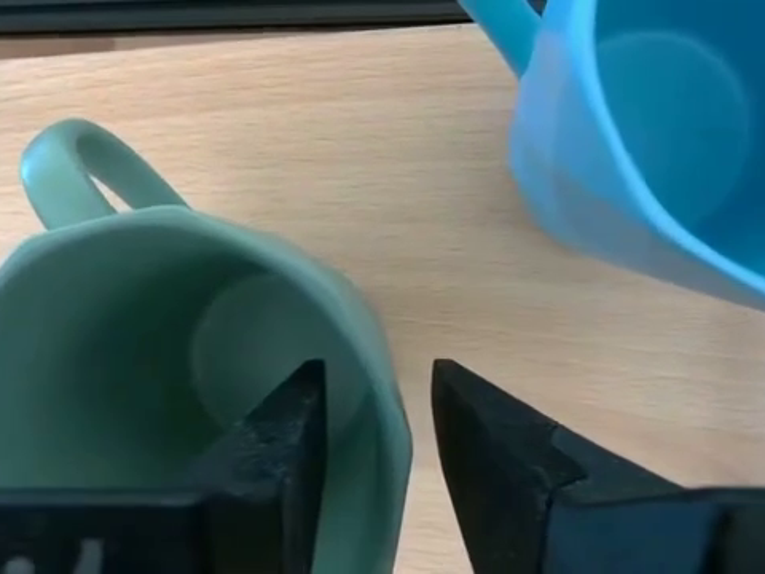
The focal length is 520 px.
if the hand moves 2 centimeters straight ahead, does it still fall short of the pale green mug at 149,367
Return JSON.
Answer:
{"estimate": true}
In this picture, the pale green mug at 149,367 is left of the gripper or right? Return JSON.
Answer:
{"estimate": "left"}
